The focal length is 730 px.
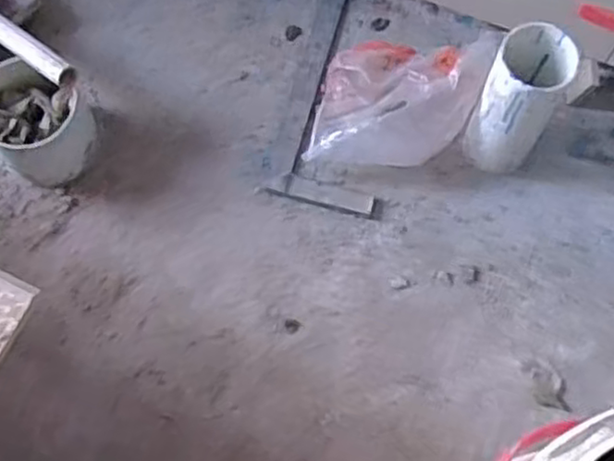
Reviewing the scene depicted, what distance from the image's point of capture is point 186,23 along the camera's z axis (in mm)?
910

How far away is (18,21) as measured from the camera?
85.9 cm

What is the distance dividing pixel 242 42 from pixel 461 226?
34.9 cm

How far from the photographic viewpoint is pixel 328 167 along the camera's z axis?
2.789 ft

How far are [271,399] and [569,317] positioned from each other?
0.339 meters

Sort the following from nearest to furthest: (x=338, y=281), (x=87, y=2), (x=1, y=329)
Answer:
(x=1, y=329), (x=338, y=281), (x=87, y=2)

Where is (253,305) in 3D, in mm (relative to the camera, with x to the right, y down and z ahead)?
(-58, 82, 794)

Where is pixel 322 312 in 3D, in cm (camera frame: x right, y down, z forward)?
(1.7, 9.0, 79.3)

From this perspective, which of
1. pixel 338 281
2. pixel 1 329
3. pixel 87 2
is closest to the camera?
pixel 1 329

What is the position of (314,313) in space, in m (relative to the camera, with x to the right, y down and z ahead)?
(0.009, 0.091, 0.793)

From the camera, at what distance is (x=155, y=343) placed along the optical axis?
30.38 inches

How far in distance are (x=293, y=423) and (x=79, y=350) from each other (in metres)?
0.239

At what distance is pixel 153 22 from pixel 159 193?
22.7cm

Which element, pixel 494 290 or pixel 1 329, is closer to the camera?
pixel 1 329

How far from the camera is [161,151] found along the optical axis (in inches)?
33.76

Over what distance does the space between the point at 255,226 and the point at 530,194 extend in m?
0.314

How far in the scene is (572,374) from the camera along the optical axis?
0.774 meters

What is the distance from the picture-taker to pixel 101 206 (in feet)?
2.726

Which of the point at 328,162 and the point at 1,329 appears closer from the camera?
the point at 1,329

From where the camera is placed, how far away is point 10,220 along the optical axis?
815 mm

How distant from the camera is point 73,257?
805mm

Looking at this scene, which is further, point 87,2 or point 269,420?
point 87,2

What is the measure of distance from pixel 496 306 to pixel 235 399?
0.298m
